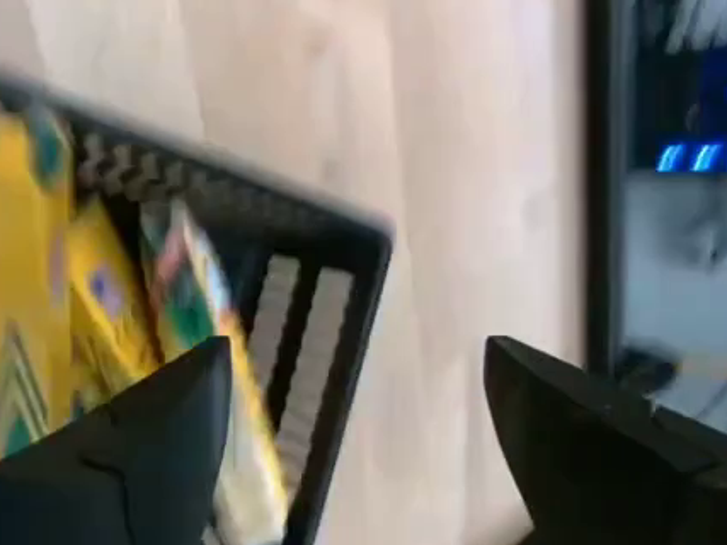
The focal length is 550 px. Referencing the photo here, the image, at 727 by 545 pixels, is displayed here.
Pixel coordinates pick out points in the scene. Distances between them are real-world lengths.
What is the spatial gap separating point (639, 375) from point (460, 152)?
24.5cm

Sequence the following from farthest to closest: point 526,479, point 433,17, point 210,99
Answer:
point 433,17 → point 210,99 → point 526,479

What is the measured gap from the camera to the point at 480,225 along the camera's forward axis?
1.002 feet

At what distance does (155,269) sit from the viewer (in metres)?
0.144

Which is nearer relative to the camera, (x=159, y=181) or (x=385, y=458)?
(x=159, y=181)

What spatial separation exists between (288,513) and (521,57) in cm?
25.5

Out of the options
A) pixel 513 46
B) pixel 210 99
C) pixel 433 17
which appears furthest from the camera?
pixel 513 46

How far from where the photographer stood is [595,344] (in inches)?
15.88

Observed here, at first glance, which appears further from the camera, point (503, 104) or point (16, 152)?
point (503, 104)

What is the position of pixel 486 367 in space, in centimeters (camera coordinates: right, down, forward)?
(2.3, 1.8, 11.1)

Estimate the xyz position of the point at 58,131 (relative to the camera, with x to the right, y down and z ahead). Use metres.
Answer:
(-0.064, -0.029, 0.109)

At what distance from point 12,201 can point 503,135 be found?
0.254 meters

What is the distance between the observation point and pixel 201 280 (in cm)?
14.6

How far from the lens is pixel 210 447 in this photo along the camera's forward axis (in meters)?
0.088

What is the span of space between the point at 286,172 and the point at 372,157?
0.150 ft

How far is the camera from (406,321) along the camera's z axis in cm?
27.7

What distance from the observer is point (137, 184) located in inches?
5.30

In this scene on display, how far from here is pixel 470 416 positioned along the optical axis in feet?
1.083

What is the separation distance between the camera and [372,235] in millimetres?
179

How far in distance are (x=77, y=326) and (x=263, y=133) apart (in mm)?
102

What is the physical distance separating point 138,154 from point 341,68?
122mm

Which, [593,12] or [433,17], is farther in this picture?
[593,12]

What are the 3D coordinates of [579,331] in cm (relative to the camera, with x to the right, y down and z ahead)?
(14.9, 4.1, 40.3)
